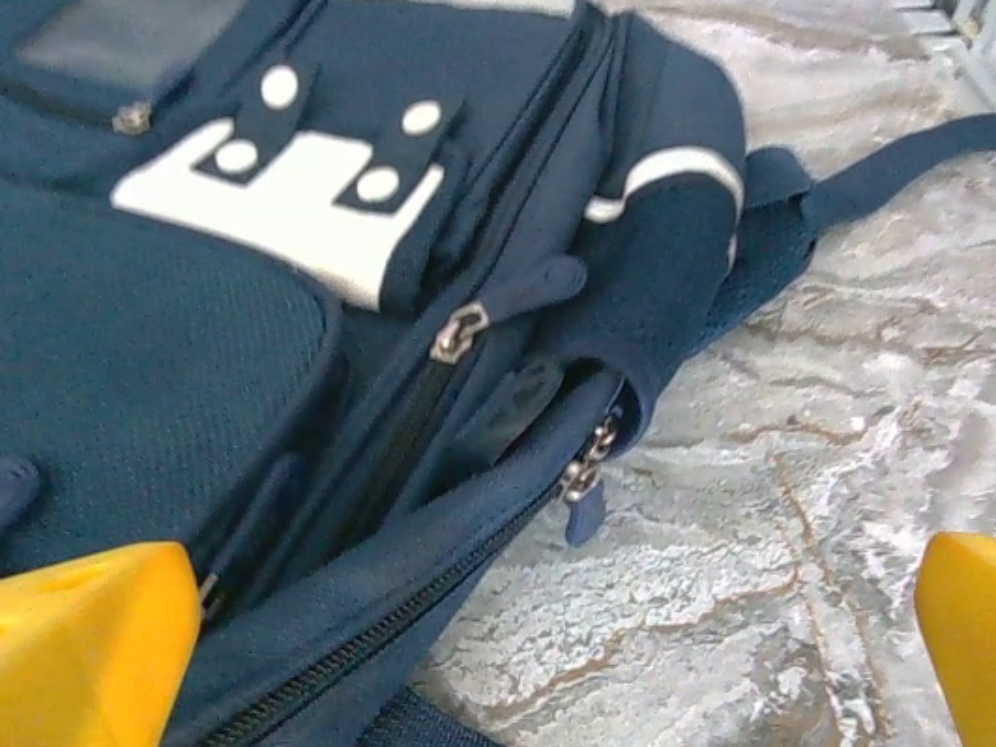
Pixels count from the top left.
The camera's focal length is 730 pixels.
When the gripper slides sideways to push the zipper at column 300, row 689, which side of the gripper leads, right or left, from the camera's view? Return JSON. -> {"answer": "left"}
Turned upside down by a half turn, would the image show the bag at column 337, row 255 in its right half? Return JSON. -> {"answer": "yes"}
